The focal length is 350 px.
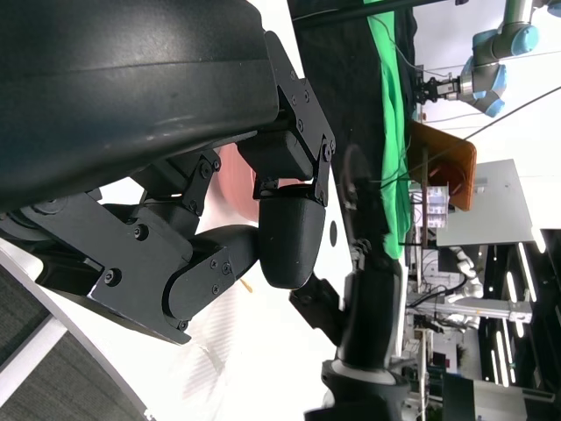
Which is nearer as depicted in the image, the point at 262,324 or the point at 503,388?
the point at 262,324

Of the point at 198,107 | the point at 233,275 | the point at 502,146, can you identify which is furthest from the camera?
the point at 502,146

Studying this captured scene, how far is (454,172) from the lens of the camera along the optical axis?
1.148 m

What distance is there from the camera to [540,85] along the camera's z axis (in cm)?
192.1

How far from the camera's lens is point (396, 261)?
25.6 cm

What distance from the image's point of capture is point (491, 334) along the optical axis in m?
4.582

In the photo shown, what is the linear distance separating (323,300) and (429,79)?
1.454 m

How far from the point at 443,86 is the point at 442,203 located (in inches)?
19.60

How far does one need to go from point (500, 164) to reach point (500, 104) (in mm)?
355

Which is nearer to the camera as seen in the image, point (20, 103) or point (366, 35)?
point (20, 103)

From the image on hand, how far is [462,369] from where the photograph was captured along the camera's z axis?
4509 millimetres

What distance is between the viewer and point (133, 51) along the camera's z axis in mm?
61

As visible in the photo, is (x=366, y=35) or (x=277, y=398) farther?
(x=366, y=35)

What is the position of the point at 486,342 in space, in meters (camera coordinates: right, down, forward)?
(2.675, 1.751, 4.565)

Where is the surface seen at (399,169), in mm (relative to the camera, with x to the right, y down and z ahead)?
(344, -123, 1046)

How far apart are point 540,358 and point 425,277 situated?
2.447m

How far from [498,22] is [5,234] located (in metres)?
2.322

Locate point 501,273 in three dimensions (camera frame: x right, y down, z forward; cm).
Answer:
(290.5, 84.1, 462.0)

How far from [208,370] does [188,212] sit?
0.256m

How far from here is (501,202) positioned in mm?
1501

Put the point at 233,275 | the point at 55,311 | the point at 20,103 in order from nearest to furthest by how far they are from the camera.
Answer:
the point at 20,103, the point at 233,275, the point at 55,311

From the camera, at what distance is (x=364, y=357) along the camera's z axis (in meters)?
0.246

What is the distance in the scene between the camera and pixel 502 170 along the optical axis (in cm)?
160.6
